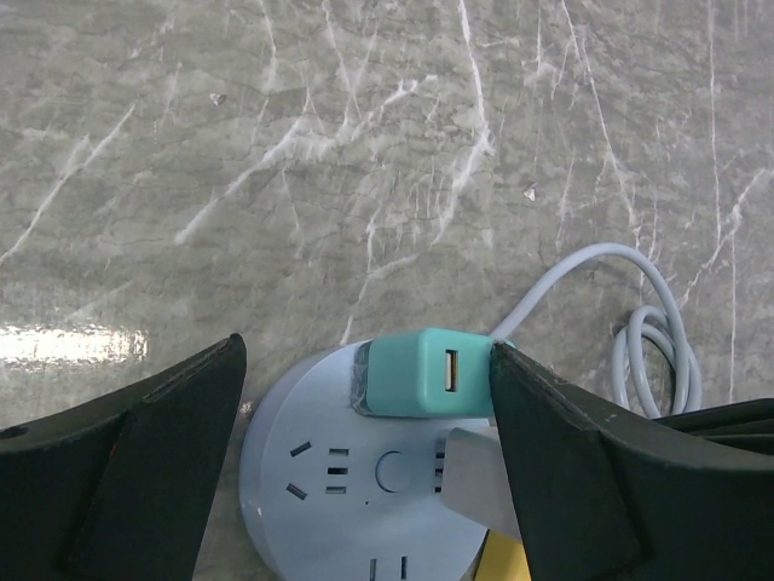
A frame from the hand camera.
Of the white plug block at pixel (474,489) and the mint-green USB adapter block at pixel (428,372), which is nearer to your fingertips? the mint-green USB adapter block
